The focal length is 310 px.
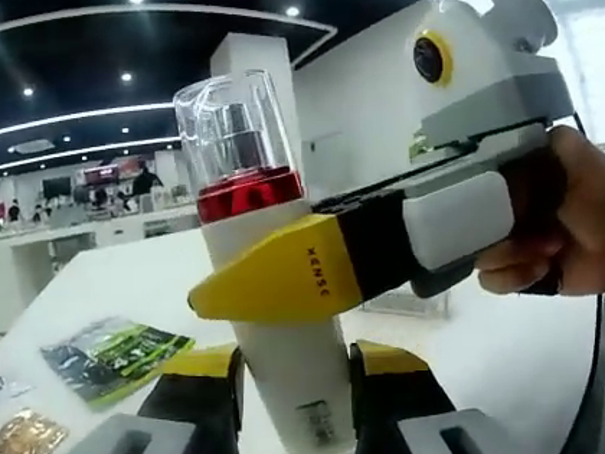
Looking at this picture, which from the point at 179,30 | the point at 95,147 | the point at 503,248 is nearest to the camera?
the point at 503,248

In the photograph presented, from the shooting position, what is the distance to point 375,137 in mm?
3058

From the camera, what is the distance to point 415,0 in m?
2.385

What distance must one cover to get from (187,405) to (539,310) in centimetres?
27.4

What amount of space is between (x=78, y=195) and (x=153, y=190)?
2196mm

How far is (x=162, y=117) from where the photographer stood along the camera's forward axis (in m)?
4.753

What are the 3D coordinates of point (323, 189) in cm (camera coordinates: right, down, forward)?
(26.7, -47.3, 385.3)

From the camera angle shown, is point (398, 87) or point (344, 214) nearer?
point (344, 214)

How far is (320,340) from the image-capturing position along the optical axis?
0.303 feet

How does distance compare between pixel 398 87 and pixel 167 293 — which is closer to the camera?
pixel 167 293

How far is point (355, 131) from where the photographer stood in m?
3.276

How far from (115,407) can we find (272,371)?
155 millimetres

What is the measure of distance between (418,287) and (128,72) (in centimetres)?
420.7

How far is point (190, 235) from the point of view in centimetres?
94.0

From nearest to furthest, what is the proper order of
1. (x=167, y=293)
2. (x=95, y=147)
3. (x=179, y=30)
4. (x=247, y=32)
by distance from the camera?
(x=167, y=293) < (x=179, y=30) < (x=247, y=32) < (x=95, y=147)

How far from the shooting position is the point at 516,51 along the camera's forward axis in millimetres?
82

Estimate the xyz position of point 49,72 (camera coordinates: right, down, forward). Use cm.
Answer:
(-302.4, -178.2, 233.7)

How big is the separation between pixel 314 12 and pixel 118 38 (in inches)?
83.32

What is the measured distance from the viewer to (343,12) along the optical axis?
8.712ft

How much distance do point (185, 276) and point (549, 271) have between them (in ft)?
1.623

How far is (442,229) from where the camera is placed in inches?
2.85

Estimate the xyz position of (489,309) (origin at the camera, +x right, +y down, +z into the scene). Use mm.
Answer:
(169, 77, 233)

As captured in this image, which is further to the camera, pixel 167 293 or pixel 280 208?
pixel 167 293
